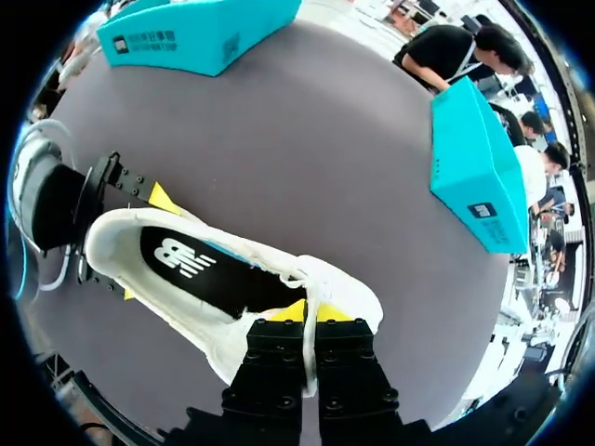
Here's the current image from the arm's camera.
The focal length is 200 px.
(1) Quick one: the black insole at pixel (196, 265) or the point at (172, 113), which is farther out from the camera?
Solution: point at (172, 113)
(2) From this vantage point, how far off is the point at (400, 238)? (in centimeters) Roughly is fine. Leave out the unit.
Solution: 27
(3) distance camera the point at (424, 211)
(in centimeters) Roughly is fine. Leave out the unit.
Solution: 30
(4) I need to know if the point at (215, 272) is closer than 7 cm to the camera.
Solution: No.
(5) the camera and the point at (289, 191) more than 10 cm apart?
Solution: Yes.
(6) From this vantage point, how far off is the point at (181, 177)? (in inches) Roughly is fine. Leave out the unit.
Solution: 7
